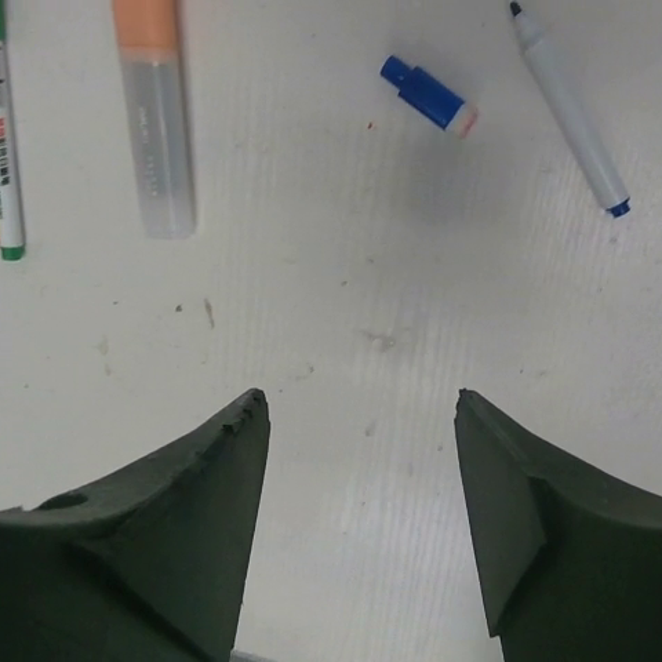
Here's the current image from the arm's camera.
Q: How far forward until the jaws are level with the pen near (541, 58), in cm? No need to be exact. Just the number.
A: 12
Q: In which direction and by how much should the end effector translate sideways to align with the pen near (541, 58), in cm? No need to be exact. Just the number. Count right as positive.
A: 6
